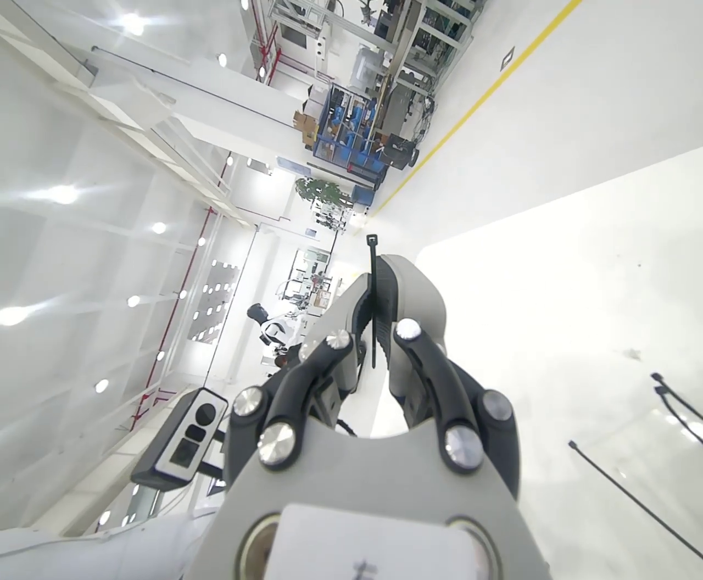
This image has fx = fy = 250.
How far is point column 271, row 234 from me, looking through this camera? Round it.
roughly 23 ft
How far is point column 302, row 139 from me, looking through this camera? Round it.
roughly 15 ft
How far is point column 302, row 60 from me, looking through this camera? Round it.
roughly 19 ft
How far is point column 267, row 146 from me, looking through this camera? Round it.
roughly 15 ft
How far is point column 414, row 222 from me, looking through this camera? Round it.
roughly 9 ft
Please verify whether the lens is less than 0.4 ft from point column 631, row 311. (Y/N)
N
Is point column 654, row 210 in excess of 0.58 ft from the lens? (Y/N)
Y
